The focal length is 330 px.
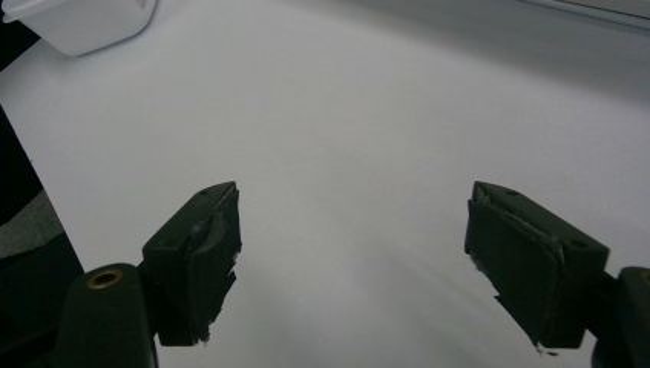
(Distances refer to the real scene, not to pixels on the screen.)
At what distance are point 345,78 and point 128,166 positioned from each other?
7.02 inches

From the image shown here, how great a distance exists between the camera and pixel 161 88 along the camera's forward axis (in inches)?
11.26

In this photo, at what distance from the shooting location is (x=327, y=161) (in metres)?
0.201

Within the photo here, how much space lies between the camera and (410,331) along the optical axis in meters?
0.148

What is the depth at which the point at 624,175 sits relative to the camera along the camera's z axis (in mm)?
147

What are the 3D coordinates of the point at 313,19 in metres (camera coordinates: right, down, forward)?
(-0.009, -0.130, 0.262)

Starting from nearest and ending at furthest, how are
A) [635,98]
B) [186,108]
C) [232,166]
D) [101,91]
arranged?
1. [635,98]
2. [232,166]
3. [186,108]
4. [101,91]

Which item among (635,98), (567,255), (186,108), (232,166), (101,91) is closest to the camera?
(567,255)

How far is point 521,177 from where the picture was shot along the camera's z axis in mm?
161

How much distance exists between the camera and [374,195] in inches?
7.15

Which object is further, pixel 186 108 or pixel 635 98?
pixel 186 108

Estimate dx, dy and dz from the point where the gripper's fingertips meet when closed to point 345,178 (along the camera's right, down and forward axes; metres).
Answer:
(0.003, -0.009, 0.080)

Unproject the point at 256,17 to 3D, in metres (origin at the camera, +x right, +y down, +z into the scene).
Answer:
(-0.058, -0.144, 0.287)

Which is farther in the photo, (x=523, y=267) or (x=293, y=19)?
(x=293, y=19)

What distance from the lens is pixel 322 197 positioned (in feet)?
0.628

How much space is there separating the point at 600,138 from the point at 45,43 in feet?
1.763

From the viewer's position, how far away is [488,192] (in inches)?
3.55

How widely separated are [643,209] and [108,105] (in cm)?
37.6

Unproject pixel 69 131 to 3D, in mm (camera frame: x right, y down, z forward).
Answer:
(-232, -48, 302)

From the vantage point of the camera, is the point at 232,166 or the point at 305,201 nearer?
the point at 305,201

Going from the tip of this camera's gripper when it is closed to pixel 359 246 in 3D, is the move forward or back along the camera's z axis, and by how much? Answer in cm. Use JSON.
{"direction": "forward", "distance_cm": 6.0}

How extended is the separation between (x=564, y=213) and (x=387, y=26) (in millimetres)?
163

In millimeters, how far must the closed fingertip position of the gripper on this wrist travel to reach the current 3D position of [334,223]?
71

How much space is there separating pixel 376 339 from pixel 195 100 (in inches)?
8.58

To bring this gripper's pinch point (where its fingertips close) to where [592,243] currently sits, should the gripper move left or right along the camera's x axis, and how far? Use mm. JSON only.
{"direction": "right", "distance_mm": 43}

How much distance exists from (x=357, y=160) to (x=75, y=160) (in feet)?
0.806

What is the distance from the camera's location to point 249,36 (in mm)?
279
